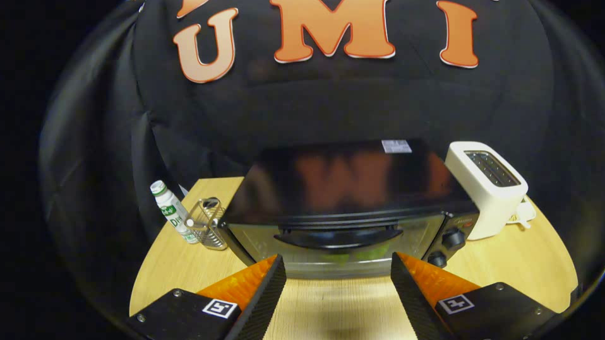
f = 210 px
Estimate depth: pixel (421, 181). Measure in m. Answer: roughly 0.238 meters
From where this photo was taken, how far away is pixel (314, 304), in m? Answer: roughly 0.277 meters
Which is farther from the spot the photo was taken from, pixel (468, 273) or pixel (192, 70)? Answer: pixel (192, 70)
How far does pixel (242, 283) lie from the point of view of this shot, in m? Answer: roughly 0.101 meters
Work out how far pixel (318, 178) is from the camera's viewpoint. Measure in m. Answer: roughly 0.282 meters
what depth is pixel (326, 313) at
Measure in m. Answer: roughly 0.258 meters
how far apart pixel (468, 273) and pixel (314, 304)
Measure in m. Answer: roughly 0.295 meters
